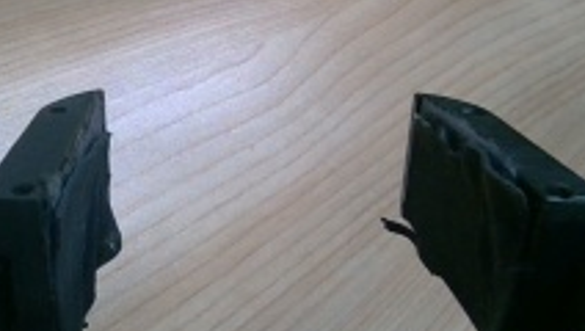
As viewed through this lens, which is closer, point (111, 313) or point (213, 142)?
point (111, 313)

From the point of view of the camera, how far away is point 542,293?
8.2 centimetres

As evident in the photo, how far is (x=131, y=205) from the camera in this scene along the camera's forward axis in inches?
6.45

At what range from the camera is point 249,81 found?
202 millimetres

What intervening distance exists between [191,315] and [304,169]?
0.063 meters

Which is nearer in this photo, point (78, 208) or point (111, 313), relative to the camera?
point (78, 208)

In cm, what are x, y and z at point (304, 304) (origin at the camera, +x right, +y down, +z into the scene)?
(0.3, 4.1, 18.2)

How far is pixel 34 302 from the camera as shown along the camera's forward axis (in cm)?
7.0

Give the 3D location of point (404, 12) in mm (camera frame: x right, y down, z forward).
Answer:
(46, -64, 258)

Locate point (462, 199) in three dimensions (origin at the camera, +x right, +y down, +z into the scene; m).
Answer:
(0.024, 0.005, 0.092)

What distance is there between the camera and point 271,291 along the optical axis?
0.178 metres

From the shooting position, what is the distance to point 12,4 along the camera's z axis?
166 millimetres

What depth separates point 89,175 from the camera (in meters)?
0.087

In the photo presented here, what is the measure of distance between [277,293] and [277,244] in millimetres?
15

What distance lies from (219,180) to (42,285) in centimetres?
11.2

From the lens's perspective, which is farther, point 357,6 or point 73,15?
point 357,6

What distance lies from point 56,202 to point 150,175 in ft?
0.331

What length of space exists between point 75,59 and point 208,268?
73mm

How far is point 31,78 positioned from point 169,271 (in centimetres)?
6.7

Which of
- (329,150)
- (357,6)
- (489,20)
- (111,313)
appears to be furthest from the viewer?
(489,20)

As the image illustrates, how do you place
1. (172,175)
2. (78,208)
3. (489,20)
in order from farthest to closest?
1. (489,20)
2. (172,175)
3. (78,208)

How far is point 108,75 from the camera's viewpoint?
0.174 meters

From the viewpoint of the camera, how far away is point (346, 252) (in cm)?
19.7
